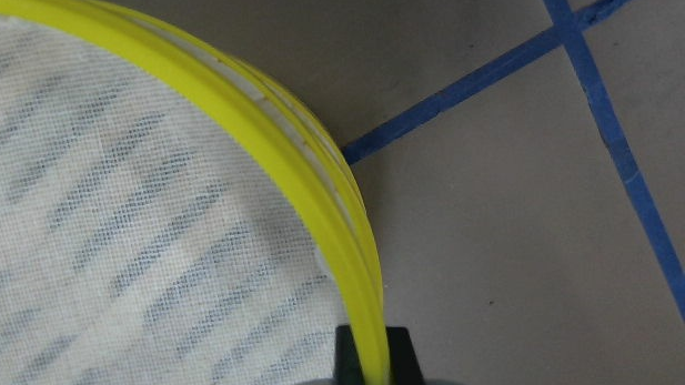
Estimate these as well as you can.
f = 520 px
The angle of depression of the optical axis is 74 deg.
